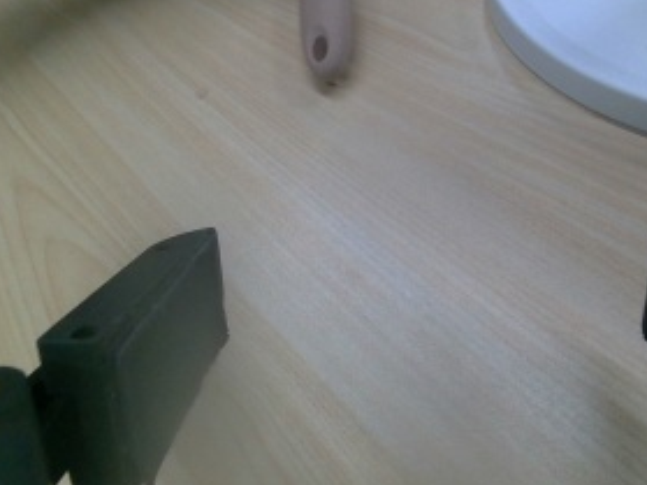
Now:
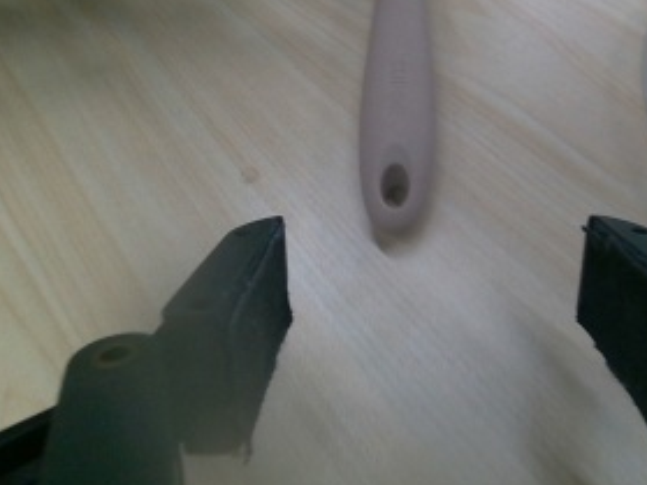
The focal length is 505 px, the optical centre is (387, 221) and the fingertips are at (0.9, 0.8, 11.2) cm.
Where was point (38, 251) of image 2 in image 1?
[62, 163]
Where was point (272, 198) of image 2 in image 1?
[217, 104]
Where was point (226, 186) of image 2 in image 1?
[185, 103]
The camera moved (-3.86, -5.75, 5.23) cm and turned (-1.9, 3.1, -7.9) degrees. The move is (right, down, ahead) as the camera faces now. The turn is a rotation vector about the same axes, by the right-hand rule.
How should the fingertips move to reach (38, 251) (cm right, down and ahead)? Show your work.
In image 1: (62, 163)
Lens distortion: small
Without the rotation = (62, 163) rotated by (1.9, -3.1, 7.9) degrees = (33, 95)
Shift in y = 95 − 251 = -156 px
Pixels from centre = 95 − 221 = -126 px
Depth = (focal length × move down − pixels from centre × move ahead) ÷ shift = (505 × (-5.75) − (-126) × 5.23) ÷ (-156) = (-2903.75 − (-658.98)) ÷ (-156) = -2244.77 ÷ (-156) = 14.4 cm
Right of the camera ≈ -10.1 cm
Down from the camera ≈ 0.9 cm
From the fingertips = (right, down, depth) − fingertips = (-10.1, 0.9, 14.4) − (0.9, 0.8, 11.2) = (-11.0, 0.1, 3.2) cm
Between the fingers? no
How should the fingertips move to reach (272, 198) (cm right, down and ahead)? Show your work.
In image 1: (217, 104)
Lens distortion: small
Without the rotation = (217, 104) rotated by (1.9, -3.1, 7.9) degrees = (204, 59)
Shift in y = 59 − 198 = -139 px
Pixels from centre = 59 − 221 = -162 px
Depth = (focal length × move down − pixels from centre × move ahead) ÷ shift = (505 × (-5.75) − (-162) × 5.23) ÷ (-139) = (-2903.75 − (-847.26)) ÷ (-139) = -2056.49 ÷ (-139) = 14.8 cm
Right of the camera = (x − centre x) × depth ÷ focal length = (272 − 387) × 14.8 ÷ 505 = -3.4 cm
Down from the camera = (y − centre y) × depth ÷ focal length = (198 − 221) × 14.8 ÷ 505 = -0.7 cm
From the fingertips = (right, down, depth) − fingertips = (-3.4, -0.7, 14.8) − (0.9, 0.8, 11.2) = (-4.3, -1.5, 3.6) cm
Between the fingers? no
